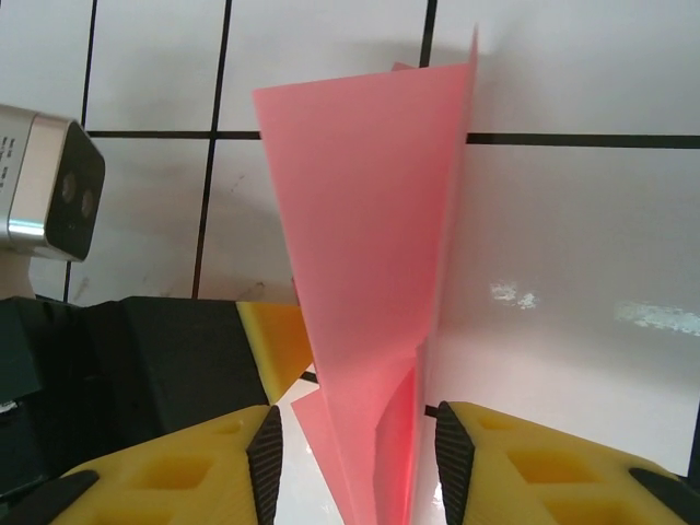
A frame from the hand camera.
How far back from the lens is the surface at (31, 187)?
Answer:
4.8in or so.
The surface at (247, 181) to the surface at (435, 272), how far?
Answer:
roughly 3.8in
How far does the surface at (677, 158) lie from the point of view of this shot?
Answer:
5.0in, roughly.
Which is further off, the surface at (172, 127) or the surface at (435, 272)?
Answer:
The surface at (172, 127) is further.
